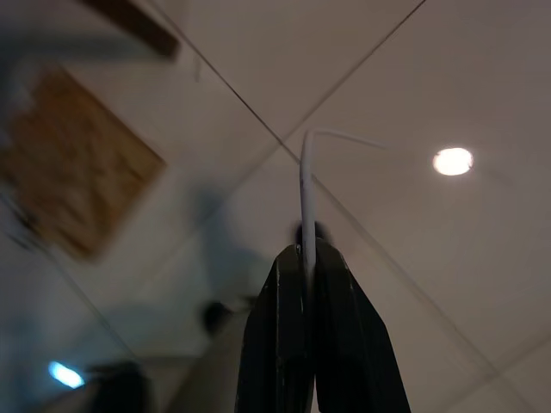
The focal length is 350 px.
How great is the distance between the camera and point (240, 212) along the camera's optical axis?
678 millimetres

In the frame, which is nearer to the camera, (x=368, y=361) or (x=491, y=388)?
(x=368, y=361)

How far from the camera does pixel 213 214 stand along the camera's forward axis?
2.271ft

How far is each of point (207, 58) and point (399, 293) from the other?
0.578 metres

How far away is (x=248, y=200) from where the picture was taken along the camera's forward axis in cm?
67.3

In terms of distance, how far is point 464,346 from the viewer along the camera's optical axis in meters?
0.615

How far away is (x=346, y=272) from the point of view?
8.4 centimetres

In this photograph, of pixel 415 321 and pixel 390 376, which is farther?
pixel 415 321

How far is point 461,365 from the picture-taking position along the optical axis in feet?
2.026

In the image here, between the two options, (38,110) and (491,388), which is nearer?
(491,388)

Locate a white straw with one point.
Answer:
[304,198]

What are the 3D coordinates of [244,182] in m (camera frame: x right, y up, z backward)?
(-0.061, 0.038, -0.675)

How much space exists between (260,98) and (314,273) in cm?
61.1

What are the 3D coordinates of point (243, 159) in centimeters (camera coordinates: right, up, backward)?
(-6.2, 8.3, -67.4)

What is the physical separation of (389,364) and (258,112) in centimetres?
62.9

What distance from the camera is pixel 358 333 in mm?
69

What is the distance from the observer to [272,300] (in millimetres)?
77

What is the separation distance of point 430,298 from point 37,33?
1.101 meters
